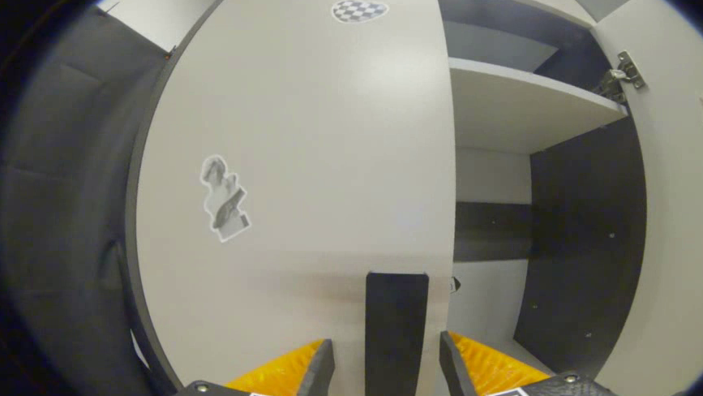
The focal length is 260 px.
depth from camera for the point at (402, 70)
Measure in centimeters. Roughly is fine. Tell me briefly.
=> 16 cm or so.
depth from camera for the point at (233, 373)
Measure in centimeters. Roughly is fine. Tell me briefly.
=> 15 cm or so.
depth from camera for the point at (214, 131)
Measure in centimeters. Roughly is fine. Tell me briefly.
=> 17 cm or so.
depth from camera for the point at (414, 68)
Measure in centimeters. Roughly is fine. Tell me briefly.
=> 16 cm or so.
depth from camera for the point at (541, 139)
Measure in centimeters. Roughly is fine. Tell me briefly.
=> 31 cm or so.
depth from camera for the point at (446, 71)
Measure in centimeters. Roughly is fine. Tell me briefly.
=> 16 cm or so.
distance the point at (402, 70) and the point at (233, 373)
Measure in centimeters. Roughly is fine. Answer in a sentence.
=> I get 30 cm.
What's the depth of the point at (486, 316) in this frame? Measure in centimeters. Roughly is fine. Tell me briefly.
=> Somewhere near 41 cm.
